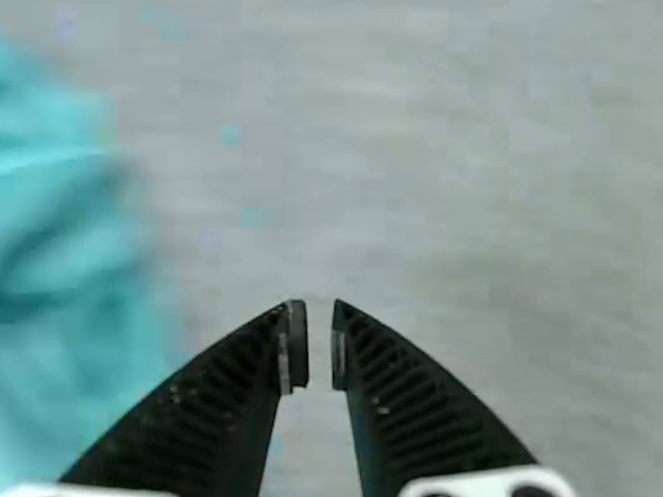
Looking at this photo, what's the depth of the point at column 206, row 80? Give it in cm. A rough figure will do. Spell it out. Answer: Twenty-five centimetres
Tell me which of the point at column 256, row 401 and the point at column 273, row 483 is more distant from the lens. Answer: The point at column 273, row 483
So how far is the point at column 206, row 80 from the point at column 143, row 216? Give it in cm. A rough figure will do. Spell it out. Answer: Seven centimetres
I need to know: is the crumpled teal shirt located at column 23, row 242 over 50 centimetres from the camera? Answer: No
